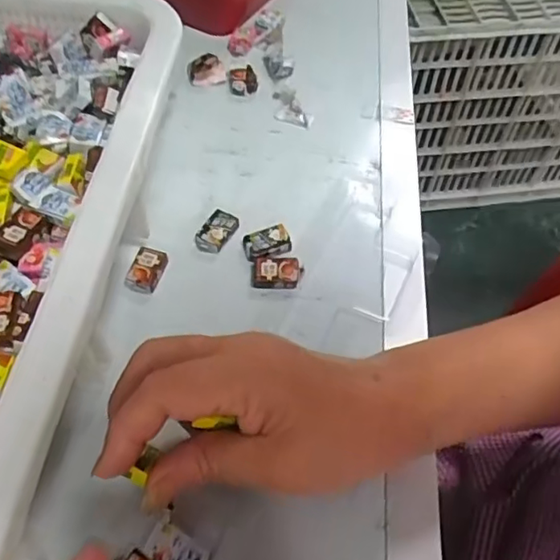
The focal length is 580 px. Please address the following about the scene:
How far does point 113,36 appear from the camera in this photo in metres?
0.358

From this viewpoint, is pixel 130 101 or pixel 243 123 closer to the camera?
pixel 130 101

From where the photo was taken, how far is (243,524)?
0.258m

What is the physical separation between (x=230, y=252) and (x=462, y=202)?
103.0 cm

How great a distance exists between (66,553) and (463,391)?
7.24 inches

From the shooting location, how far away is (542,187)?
1290mm

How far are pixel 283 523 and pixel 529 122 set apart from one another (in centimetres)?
108.5

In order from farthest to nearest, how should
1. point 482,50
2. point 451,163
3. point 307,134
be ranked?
point 451,163 → point 482,50 → point 307,134

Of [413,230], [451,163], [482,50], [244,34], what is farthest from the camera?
[451,163]

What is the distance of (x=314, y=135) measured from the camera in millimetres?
404

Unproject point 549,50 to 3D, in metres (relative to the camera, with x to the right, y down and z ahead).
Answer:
(0.472, -0.403, 1.011)

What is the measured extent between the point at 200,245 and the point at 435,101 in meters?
0.817

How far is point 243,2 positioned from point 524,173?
0.950 meters

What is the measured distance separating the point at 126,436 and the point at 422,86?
0.931 metres

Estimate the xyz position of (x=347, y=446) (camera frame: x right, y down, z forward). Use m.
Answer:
(0.027, 0.067, 0.234)

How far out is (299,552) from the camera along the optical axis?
0.844 feet

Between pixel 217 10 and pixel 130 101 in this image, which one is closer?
pixel 130 101

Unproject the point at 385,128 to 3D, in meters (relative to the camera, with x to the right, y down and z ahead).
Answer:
(0.075, -0.108, 0.411)

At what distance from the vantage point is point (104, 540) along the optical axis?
0.843 ft

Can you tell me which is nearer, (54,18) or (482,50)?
(54,18)

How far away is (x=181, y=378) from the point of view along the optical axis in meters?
0.223

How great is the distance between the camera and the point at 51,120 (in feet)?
1.050

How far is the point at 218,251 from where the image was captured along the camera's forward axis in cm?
34.2
